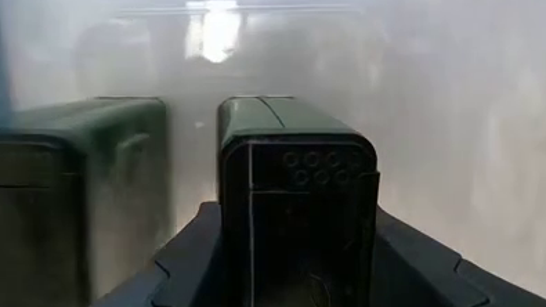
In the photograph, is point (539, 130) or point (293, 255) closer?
point (293, 255)

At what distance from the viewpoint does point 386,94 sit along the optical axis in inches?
6.61

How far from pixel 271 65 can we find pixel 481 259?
0.113 meters

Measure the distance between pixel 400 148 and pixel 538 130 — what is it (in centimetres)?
5.1

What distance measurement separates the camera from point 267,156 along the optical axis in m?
0.084

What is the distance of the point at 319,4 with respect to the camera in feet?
0.529

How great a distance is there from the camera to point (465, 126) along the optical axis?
0.562 feet

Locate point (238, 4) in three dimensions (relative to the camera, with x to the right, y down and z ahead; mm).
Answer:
(-13, -54, 161)

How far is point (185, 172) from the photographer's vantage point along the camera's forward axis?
174mm

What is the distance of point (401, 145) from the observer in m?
0.172

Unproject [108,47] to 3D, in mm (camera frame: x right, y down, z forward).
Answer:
(-62, -40, 163)

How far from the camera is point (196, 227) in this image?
88 mm

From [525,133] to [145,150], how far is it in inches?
5.47

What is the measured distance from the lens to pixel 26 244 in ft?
0.293

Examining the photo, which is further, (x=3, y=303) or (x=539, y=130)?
(x=539, y=130)

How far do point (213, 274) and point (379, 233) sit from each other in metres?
0.033

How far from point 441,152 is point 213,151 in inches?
3.41

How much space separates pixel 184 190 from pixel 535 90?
136mm

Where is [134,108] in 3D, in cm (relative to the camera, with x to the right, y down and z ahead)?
(-4.5, -1.5, 14.3)

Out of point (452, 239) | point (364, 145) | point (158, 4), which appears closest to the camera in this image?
point (364, 145)

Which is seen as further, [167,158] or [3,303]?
[167,158]

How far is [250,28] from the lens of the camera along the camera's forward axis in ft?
0.533

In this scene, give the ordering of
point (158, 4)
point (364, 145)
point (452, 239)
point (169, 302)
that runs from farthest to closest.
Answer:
1. point (452, 239)
2. point (158, 4)
3. point (364, 145)
4. point (169, 302)
